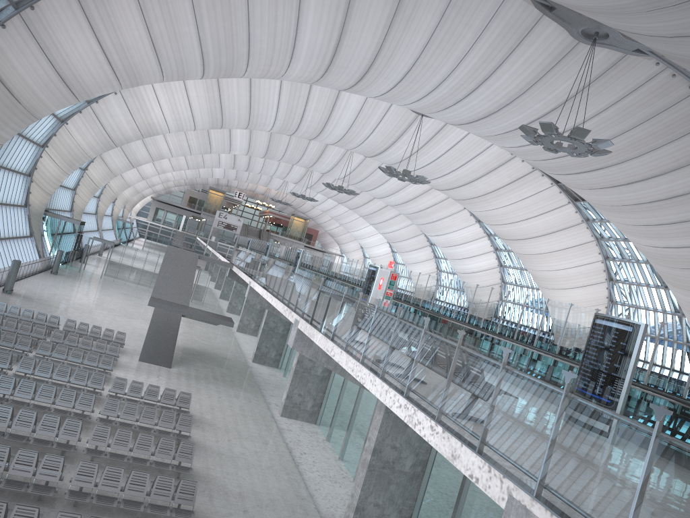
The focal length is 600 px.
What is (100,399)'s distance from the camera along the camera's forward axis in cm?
1961

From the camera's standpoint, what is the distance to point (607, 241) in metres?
49.7

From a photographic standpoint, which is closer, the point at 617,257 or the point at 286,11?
the point at 286,11

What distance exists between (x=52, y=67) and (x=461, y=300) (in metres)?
20.0

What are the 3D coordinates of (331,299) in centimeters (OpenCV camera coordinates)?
(-27, 81, 1209)

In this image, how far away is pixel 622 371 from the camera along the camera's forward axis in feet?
29.7

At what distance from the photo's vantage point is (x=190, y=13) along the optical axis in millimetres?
25406

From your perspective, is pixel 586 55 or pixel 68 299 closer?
pixel 586 55

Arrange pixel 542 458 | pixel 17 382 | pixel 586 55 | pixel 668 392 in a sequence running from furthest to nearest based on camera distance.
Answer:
pixel 586 55 > pixel 17 382 > pixel 668 392 > pixel 542 458

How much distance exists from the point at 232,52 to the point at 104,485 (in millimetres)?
21233

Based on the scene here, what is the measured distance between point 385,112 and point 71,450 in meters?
35.9

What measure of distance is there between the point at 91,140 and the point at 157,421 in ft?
105

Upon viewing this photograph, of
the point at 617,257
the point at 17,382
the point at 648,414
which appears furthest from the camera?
the point at 617,257

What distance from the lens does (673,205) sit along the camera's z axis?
114 ft

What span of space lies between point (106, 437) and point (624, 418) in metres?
14.1

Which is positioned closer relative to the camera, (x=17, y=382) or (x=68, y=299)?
(x=17, y=382)

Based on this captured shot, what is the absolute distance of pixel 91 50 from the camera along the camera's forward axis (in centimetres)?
2580

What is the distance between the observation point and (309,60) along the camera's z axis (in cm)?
2973

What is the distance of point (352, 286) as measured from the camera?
27.0 m

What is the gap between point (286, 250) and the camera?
53.7 meters

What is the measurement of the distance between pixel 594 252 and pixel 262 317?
29.2 metres

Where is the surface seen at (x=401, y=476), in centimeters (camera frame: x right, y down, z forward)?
(143, 551, 1514)

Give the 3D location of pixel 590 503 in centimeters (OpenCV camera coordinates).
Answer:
(175, 174, 426)
